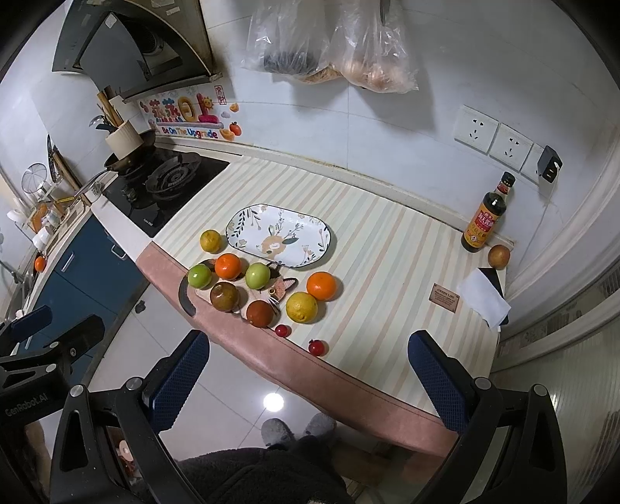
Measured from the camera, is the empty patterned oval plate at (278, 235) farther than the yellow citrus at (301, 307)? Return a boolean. true
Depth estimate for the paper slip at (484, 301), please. approx. 46.0 cm
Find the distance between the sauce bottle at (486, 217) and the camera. approx. 44.1 cm
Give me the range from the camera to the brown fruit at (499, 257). approx. 48.0 cm
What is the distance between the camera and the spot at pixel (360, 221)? approx. 62.6 cm
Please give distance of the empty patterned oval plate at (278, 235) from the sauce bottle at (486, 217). approx. 52.5 cm
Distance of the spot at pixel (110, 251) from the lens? approx. 106.5 cm
